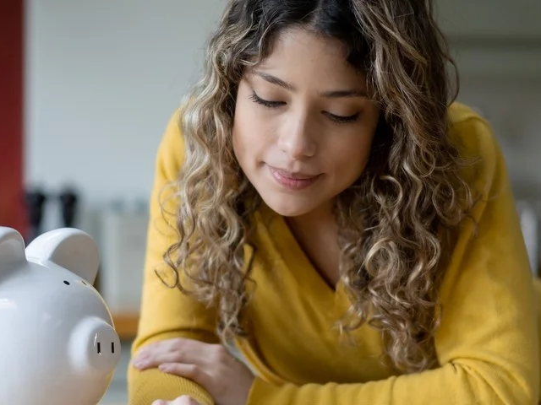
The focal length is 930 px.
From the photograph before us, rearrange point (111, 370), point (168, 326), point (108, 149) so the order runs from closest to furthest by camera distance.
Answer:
point (111, 370), point (168, 326), point (108, 149)

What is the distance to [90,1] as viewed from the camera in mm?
2765

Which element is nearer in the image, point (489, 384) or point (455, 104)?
point (489, 384)

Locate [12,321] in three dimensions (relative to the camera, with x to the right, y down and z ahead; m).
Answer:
(-0.20, 0.09, 0.73)

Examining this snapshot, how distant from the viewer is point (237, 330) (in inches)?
47.2

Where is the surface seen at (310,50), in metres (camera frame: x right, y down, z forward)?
(0.04, -0.16, 0.96)

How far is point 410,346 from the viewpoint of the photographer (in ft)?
3.72

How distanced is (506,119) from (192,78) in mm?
1845

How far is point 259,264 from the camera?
1.19 meters

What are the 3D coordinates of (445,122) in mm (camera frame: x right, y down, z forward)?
(201, -92, 1072)

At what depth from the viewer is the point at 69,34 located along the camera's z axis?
2760mm

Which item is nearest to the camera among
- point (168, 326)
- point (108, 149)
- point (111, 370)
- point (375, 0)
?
point (111, 370)

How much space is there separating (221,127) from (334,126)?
0.49 feet

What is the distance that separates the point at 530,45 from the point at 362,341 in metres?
1.61

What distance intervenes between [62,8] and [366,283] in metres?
1.91

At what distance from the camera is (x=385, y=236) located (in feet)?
3.54

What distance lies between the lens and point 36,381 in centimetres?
73

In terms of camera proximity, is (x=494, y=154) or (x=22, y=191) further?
(x=22, y=191)

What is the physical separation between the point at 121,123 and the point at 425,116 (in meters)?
1.87

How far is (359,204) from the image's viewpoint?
3.74 ft

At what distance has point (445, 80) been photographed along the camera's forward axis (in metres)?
1.07

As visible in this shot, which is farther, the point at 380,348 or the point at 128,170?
the point at 128,170

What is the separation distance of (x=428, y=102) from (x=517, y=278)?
233 mm
